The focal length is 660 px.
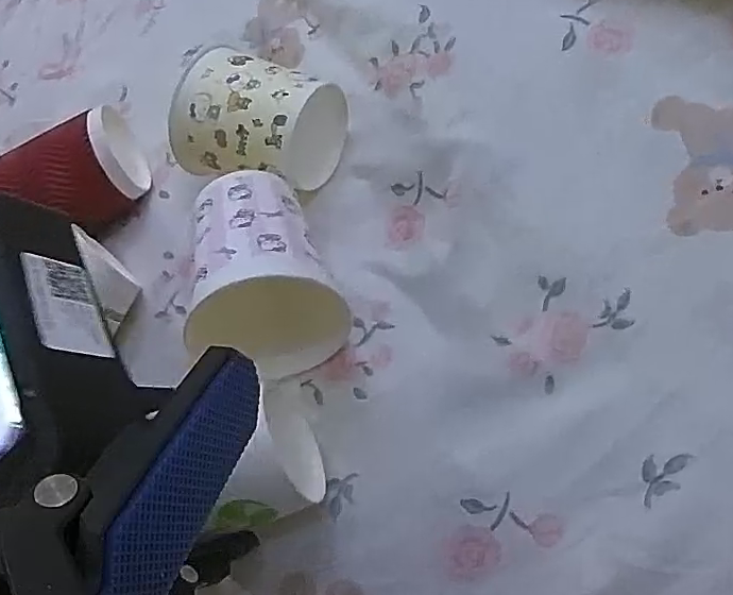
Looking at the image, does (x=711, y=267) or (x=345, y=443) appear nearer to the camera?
(x=711, y=267)

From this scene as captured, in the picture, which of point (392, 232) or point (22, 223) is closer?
point (22, 223)

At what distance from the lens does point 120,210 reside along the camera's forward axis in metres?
0.364

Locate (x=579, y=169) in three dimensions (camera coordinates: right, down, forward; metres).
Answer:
(0.086, -0.051, 0.252)

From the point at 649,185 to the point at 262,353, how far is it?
17.3cm

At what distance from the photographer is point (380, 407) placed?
0.273 metres

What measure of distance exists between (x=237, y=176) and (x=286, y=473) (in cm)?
12.7

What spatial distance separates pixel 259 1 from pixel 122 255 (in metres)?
0.182

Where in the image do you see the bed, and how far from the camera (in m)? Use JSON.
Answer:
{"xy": [651, 311], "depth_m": 0.224}

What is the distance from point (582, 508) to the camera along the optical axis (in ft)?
0.719

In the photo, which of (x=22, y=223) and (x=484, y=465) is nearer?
(x=22, y=223)

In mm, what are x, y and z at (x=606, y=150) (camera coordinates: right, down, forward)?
(96, -59, 247)

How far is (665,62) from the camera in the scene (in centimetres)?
24.2

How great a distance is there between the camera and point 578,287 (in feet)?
0.793

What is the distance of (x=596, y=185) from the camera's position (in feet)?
0.807

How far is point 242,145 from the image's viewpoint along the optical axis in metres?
0.295

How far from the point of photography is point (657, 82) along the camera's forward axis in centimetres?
24.2
